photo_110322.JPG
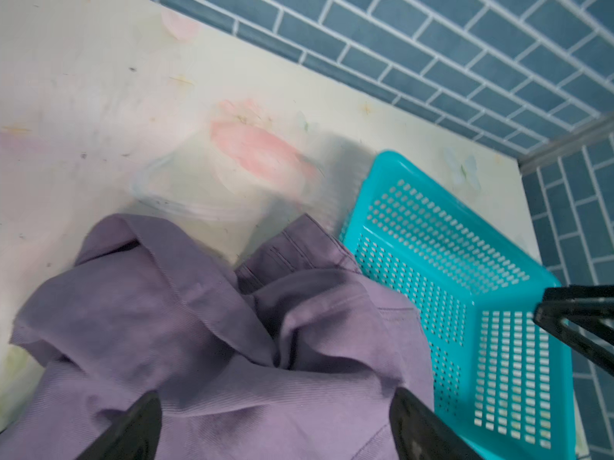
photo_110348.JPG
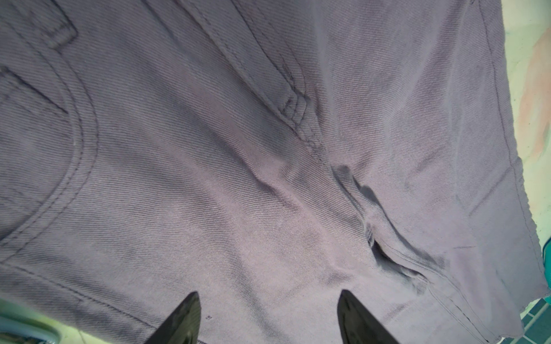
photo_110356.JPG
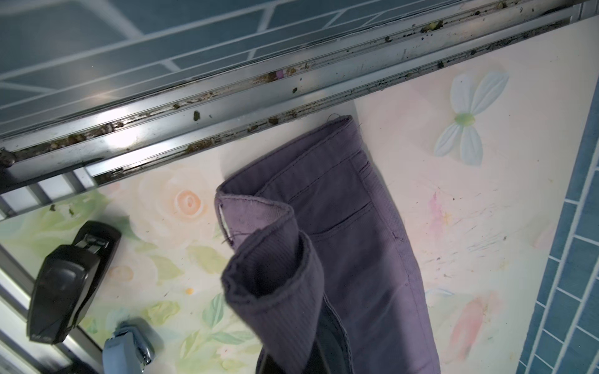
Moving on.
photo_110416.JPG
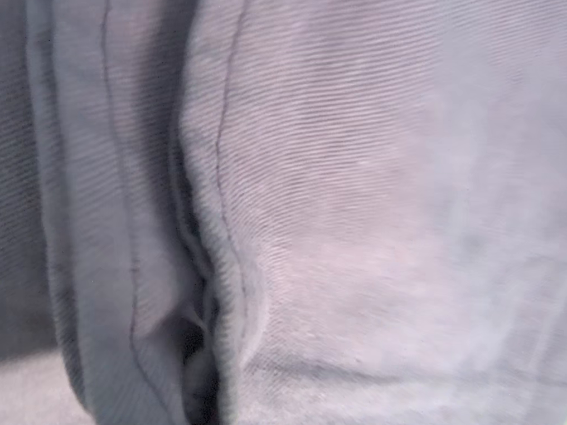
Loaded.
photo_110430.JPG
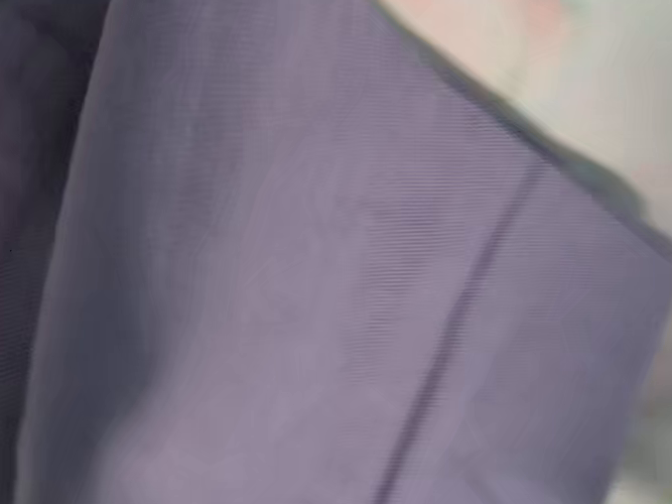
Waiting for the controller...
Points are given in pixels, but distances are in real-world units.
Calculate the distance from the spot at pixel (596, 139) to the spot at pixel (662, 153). ~2.1 inches
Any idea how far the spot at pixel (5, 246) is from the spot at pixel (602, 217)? approx 10.6 inches
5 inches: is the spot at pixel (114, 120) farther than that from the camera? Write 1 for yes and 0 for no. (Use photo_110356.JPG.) 1
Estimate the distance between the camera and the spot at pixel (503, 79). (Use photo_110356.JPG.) Roughly 10.2 inches from the viewpoint.
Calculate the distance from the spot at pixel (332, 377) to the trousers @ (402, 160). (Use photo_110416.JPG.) That's roughly 2.8 inches.
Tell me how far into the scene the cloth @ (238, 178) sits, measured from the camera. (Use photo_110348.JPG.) 5.8 inches from the camera.
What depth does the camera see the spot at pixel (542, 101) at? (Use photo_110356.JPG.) Maybe 11.4 inches.
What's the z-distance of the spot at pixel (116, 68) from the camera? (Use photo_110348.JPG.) Estimated at 4.1 inches.
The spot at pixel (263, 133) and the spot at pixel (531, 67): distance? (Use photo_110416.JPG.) I'd say 4.2 inches.
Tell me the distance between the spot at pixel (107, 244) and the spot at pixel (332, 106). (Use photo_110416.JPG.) 2.7 inches
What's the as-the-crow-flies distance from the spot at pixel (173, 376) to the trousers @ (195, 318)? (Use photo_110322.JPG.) ~1.7 inches
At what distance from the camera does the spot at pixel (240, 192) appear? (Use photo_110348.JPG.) Roughly 5.9 inches.
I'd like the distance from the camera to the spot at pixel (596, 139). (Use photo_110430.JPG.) 14.6 inches or so.
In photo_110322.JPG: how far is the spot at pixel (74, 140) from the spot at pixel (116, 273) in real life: About 7.0 inches apart.
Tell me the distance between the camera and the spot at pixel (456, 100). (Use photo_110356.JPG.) About 9.9 inches.
